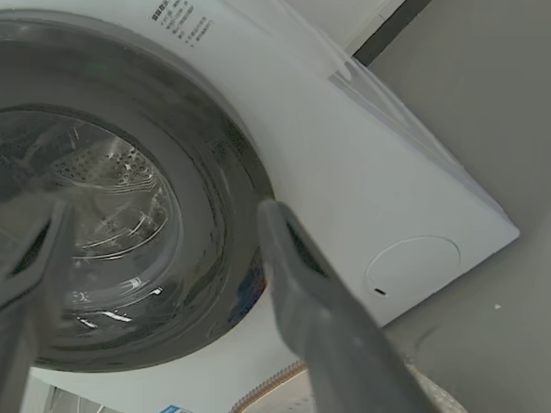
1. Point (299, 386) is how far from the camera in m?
0.617
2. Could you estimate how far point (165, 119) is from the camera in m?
0.392
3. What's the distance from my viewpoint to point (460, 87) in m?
0.864
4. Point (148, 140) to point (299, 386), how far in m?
0.378
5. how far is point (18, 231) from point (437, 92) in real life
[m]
0.738
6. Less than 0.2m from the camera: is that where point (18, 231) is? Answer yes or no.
No
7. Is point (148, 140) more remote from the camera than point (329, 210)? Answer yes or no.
No
